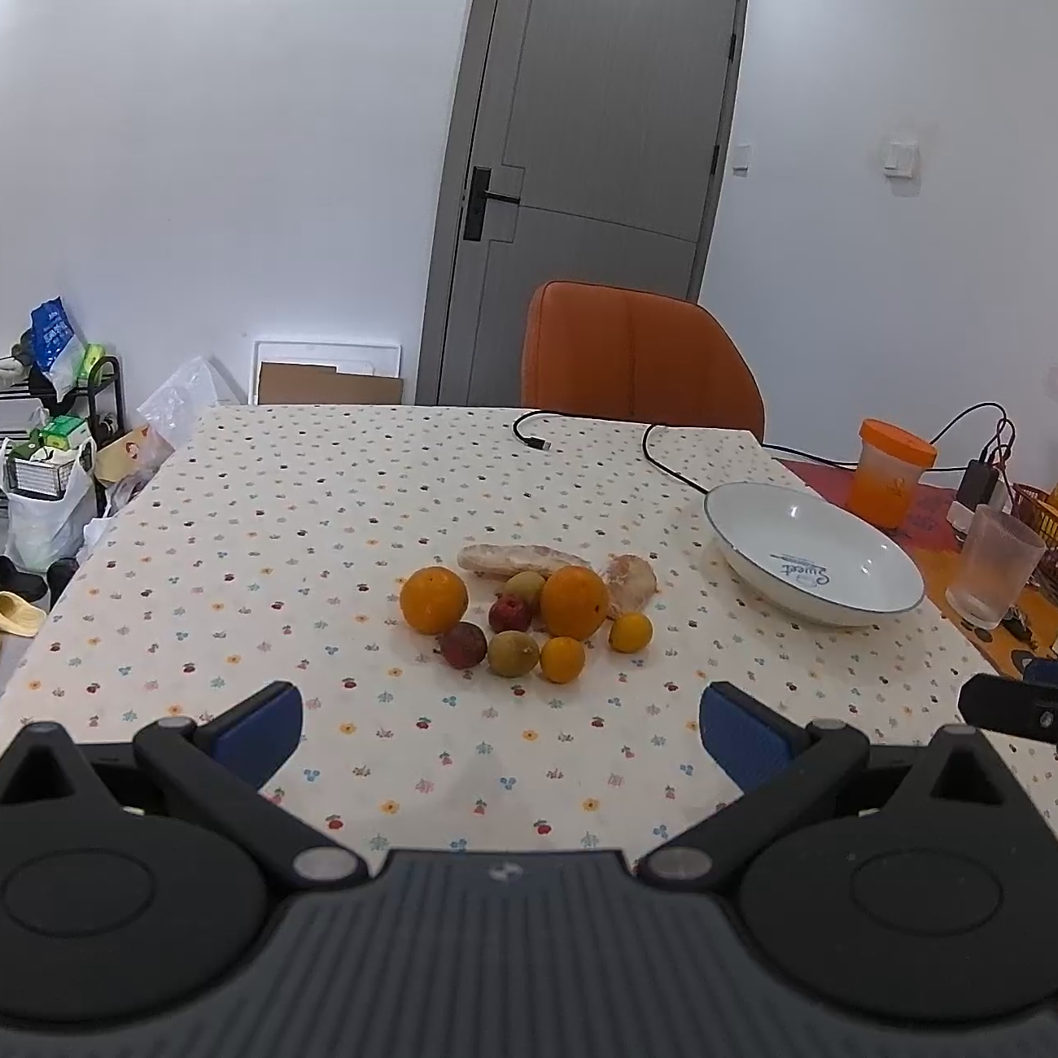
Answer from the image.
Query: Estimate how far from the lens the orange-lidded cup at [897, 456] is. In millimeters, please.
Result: That's 578 mm.
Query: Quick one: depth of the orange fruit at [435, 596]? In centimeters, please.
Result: I'd say 33.6 cm.
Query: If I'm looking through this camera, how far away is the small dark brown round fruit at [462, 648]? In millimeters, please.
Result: About 320 mm from the camera.
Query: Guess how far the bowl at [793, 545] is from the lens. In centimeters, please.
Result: Maybe 51.2 cm.
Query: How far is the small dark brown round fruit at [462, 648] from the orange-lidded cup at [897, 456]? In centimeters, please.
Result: It's about 55.4 cm.
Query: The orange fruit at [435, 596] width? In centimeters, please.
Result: Maybe 3.8 cm.
